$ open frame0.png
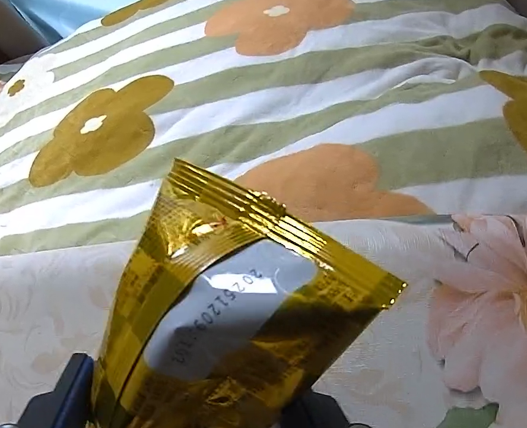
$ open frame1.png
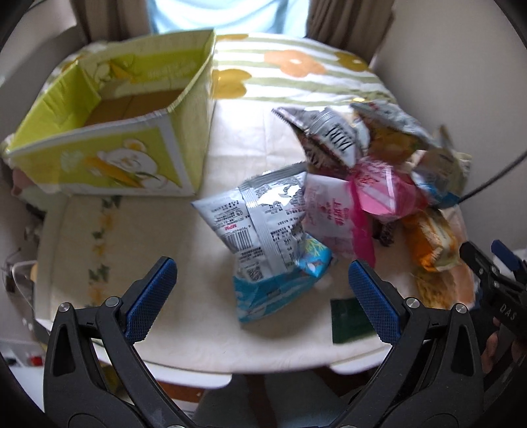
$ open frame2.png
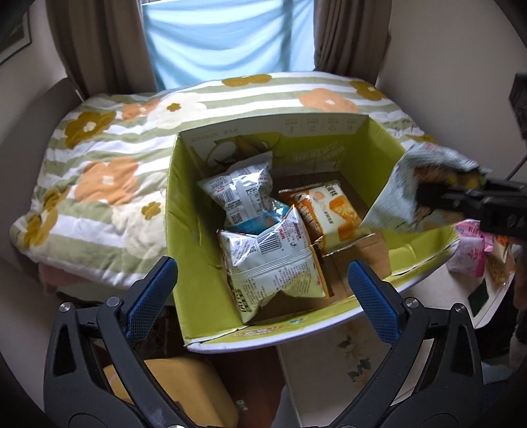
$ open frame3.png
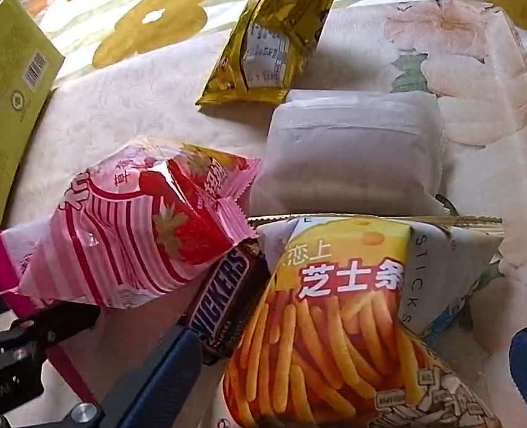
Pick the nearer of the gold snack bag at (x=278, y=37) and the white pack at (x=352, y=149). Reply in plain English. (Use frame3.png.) It's the white pack.
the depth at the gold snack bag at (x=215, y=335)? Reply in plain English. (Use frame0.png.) About 72 mm.
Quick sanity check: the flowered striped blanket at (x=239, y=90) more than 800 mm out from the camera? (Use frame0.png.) no
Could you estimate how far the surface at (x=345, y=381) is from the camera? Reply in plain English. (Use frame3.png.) Close to 87 mm.
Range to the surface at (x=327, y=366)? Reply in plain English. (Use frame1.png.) Around 152 mm.
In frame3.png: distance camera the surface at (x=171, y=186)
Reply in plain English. Looks like 142 mm.
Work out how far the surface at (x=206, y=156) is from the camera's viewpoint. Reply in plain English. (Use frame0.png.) Depth: 460 mm.
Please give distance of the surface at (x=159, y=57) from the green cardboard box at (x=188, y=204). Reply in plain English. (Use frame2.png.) Around 1298 mm, point to point.
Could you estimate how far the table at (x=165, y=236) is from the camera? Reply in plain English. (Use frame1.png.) 208 mm from the camera.
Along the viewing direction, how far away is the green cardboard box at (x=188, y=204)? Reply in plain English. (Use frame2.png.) Somewhere near 227 mm.
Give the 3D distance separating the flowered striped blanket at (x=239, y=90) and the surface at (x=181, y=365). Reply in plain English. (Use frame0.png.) Best guess: 500 mm.
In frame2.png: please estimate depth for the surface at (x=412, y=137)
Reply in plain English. That's 698 mm.
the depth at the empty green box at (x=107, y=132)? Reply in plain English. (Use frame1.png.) Looks like 115 mm.
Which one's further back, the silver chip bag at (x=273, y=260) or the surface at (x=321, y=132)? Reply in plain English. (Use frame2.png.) The surface at (x=321, y=132) is further.
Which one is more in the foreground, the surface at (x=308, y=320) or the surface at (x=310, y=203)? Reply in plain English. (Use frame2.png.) I'd say the surface at (x=308, y=320).
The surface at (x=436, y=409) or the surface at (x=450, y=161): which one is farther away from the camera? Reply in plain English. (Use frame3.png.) The surface at (x=450, y=161), I'd say.
